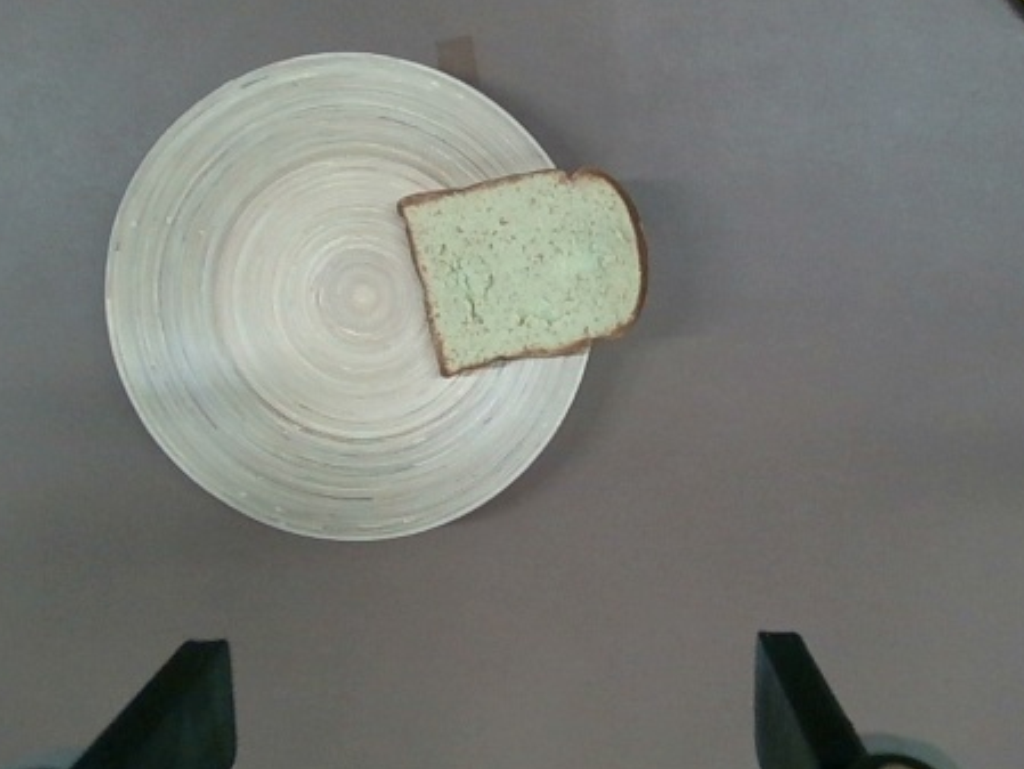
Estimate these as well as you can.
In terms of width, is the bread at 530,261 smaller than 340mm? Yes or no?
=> Yes
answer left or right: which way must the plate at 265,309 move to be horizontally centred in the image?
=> right
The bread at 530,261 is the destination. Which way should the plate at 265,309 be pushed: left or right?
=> right
